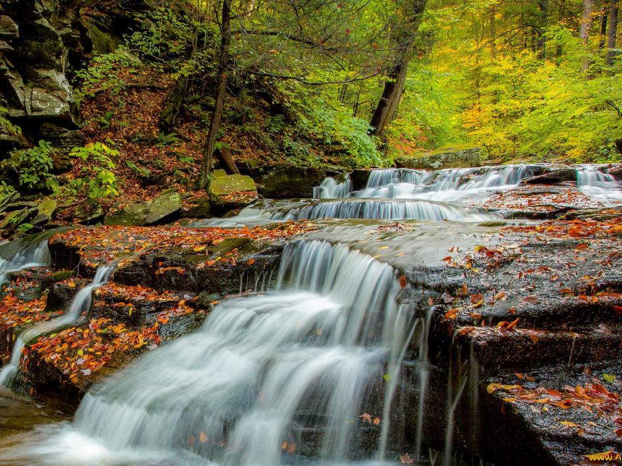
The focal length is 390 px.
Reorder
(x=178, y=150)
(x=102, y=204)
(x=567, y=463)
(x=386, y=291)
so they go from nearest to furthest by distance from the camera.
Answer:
(x=567, y=463) < (x=386, y=291) < (x=102, y=204) < (x=178, y=150)

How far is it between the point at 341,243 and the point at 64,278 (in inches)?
169

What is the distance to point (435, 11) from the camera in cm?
1309

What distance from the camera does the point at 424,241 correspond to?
4793mm

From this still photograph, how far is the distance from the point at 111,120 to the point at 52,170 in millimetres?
2959

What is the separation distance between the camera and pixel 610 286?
3280 mm

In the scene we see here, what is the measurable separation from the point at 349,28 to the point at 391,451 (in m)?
9.35

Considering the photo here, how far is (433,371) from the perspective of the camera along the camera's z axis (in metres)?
3.22

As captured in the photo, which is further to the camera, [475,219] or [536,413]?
[475,219]

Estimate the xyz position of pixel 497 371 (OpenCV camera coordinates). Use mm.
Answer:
(1298, 980, 2894)

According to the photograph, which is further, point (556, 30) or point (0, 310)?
point (556, 30)

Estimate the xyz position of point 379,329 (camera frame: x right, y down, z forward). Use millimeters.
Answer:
(652, 946, 3890)

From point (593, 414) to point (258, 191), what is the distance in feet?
31.2

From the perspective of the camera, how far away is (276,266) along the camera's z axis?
5454 millimetres

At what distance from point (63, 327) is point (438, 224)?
224 inches

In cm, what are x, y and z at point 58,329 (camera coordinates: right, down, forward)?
(-326, 124, 471)

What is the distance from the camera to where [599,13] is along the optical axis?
17.9 meters

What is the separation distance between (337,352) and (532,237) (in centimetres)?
241

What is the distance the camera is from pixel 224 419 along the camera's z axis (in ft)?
11.2

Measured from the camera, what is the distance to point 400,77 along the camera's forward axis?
47.1ft

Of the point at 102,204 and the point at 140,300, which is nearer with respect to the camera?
the point at 140,300

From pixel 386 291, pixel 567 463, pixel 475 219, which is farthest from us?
pixel 475 219

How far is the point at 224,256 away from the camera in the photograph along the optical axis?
18.0ft
